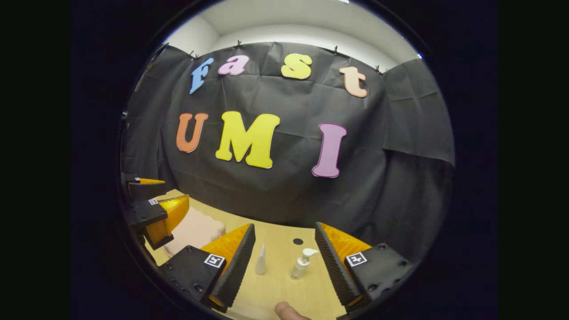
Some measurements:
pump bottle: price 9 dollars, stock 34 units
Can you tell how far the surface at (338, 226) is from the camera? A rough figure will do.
0.78m
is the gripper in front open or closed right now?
it's open
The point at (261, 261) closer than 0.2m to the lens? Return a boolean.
false
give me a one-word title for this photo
gripper
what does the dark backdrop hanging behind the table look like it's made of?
black fabric
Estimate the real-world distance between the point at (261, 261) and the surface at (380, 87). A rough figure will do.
1.32m
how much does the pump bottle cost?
9 dollars
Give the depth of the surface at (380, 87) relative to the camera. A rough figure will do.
0.70m
